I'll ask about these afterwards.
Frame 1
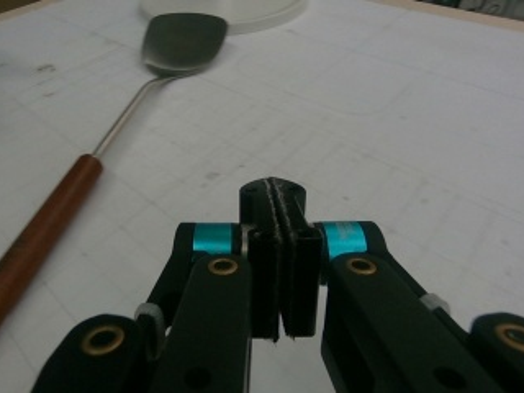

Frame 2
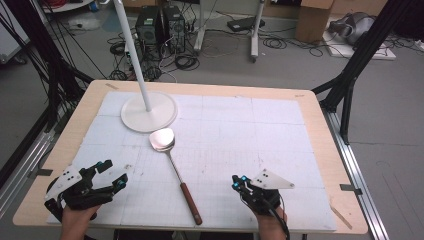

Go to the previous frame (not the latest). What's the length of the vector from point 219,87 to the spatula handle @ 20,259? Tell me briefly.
Somewhere around 203 mm.
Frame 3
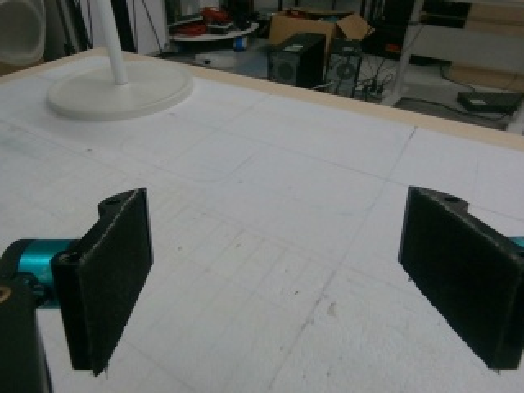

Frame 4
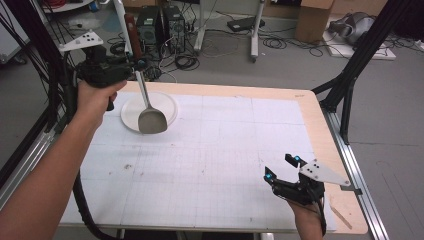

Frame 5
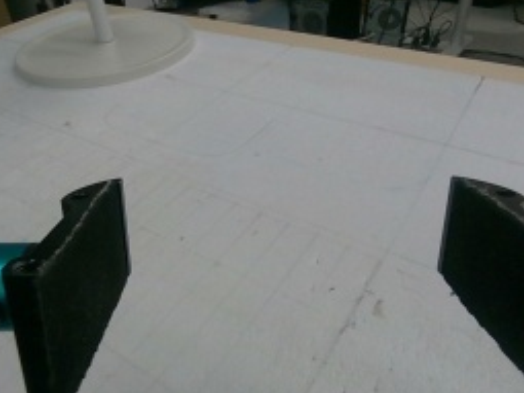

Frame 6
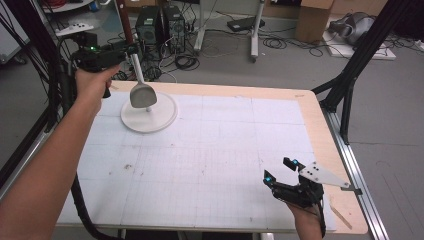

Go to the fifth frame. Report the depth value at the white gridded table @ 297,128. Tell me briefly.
I'd estimate 364 mm.
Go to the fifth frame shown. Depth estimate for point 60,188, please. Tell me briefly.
It's roughly 315 mm from the lens.
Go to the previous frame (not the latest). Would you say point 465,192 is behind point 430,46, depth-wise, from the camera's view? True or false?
False
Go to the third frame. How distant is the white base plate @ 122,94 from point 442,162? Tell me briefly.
They're about 408 mm apart.
